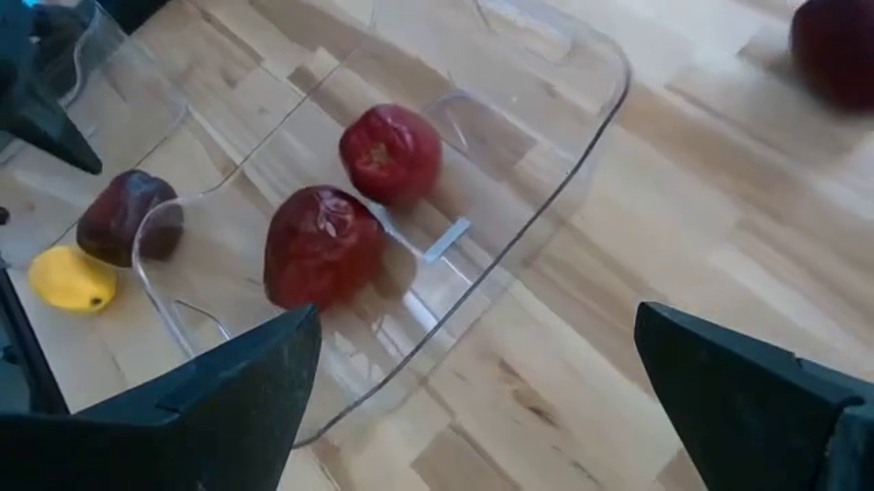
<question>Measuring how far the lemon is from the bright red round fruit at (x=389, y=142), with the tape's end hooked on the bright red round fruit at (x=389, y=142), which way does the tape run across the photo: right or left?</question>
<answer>Left.</answer>
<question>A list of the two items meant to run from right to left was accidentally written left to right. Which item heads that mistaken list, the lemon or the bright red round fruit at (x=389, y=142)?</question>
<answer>The lemon.</answer>
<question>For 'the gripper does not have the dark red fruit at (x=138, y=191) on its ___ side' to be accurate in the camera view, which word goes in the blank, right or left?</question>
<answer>Right.</answer>
